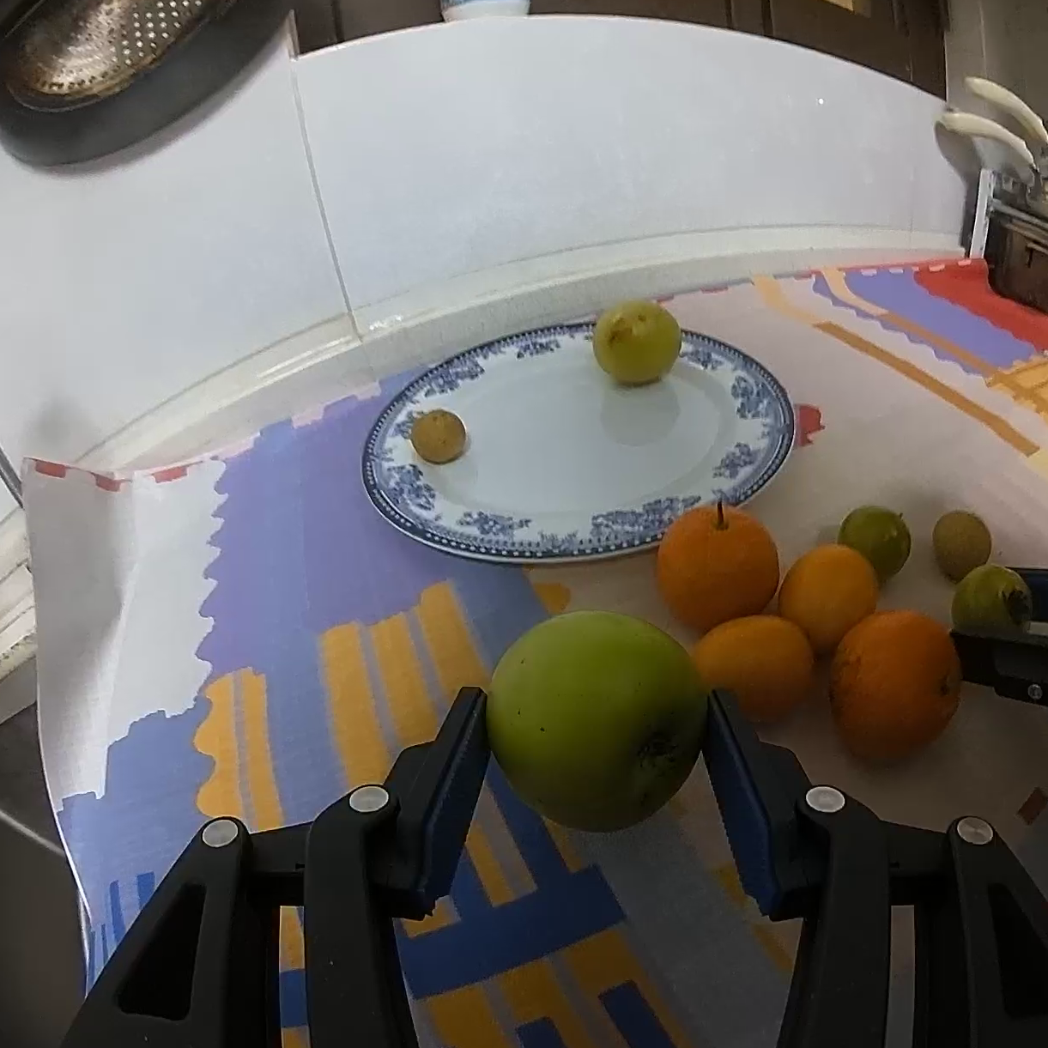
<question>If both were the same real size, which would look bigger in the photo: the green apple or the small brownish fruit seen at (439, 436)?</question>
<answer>the green apple</answer>
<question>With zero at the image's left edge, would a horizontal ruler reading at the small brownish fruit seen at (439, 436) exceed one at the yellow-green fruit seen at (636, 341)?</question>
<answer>no</answer>
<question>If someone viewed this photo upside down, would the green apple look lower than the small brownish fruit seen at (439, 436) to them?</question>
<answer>no</answer>
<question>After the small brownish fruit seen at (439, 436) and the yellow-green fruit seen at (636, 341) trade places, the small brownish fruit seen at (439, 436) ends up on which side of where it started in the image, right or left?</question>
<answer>right</answer>
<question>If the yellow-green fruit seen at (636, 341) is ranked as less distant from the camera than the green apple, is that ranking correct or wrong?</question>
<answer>wrong</answer>
